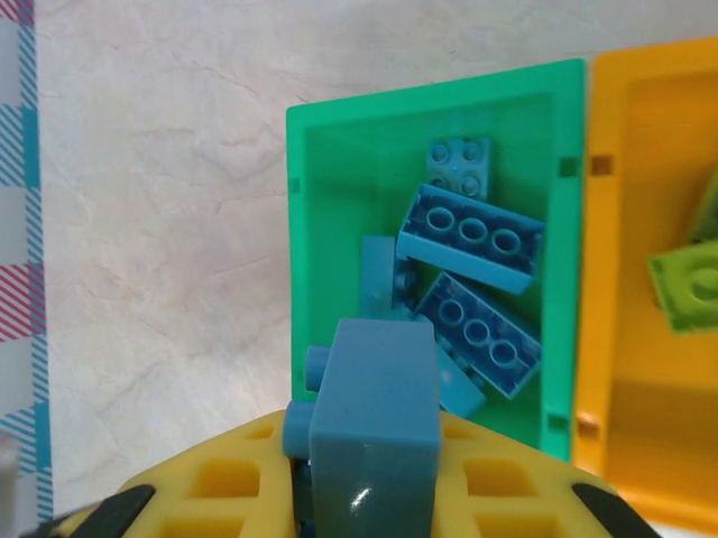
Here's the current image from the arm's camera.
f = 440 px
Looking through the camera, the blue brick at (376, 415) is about 6.5 cm away.
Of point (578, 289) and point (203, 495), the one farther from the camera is point (578, 289).
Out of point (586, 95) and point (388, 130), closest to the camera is point (586, 95).
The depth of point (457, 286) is 22.5 cm.
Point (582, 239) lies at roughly 14.7 cm from the camera.
